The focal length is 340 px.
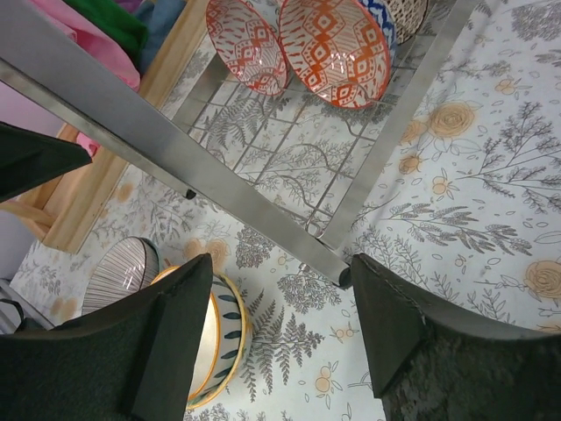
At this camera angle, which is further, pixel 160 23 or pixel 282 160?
pixel 160 23

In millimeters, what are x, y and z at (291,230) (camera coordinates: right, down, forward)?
(5, 10, 229)

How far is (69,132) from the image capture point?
0.71 meters

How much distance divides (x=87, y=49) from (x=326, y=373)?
51.3 cm

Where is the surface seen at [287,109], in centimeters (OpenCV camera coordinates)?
(0.6, -13.6, 44.2)

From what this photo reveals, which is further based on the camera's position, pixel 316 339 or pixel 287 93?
pixel 287 93

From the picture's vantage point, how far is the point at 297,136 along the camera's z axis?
41.4cm

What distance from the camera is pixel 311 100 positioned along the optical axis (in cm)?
42.6

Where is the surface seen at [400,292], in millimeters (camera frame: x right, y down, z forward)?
(33, 22, 95)

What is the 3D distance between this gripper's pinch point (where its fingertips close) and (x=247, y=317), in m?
0.17

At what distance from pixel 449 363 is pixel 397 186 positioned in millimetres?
274

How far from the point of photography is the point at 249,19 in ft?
1.22

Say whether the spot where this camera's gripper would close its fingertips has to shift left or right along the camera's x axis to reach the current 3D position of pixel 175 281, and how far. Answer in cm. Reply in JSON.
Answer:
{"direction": "left", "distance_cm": 3.3}

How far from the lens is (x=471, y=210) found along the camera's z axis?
0.907 ft

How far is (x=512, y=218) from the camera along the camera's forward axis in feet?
0.85

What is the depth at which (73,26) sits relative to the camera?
442mm

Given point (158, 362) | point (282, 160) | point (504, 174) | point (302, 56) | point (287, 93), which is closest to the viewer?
point (158, 362)

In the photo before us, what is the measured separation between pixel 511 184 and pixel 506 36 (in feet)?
0.52

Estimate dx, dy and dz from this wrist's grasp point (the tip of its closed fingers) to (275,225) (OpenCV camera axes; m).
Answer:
(-0.004, -0.011, 0.068)

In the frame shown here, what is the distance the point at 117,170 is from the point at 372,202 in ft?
1.52

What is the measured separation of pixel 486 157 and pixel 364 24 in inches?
6.38

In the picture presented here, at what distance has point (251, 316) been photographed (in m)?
0.35

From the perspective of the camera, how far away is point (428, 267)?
0.28 meters

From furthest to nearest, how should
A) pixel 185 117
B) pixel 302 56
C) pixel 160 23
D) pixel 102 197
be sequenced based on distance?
pixel 160 23, pixel 102 197, pixel 185 117, pixel 302 56

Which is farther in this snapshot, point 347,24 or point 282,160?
point 282,160

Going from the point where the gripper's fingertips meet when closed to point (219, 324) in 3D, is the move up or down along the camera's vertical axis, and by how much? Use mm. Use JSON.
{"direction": "down", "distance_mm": 66}

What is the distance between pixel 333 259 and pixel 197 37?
0.56 meters
